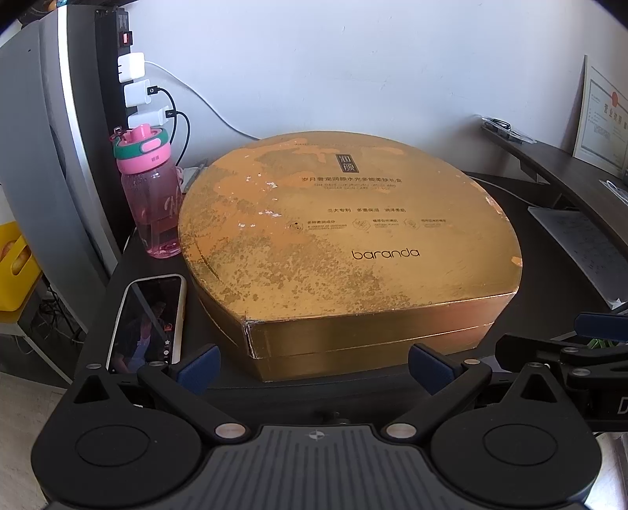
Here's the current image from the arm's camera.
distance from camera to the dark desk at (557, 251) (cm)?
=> 40.4 cm
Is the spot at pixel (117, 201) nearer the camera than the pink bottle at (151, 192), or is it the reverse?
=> The pink bottle at (151, 192)
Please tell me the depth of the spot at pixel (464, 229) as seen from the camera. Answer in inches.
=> 10.1 in
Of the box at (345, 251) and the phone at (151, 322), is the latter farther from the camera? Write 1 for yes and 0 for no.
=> 1
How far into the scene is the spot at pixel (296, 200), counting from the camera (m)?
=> 0.271 m
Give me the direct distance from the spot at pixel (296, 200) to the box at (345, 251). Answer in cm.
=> 8.1 cm
